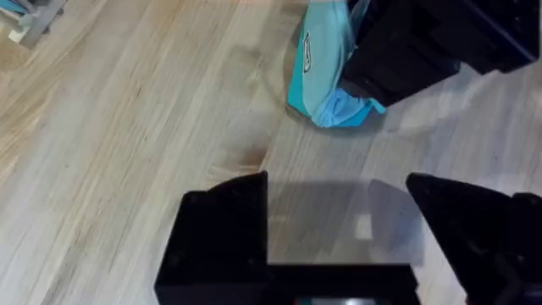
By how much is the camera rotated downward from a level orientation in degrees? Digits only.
79
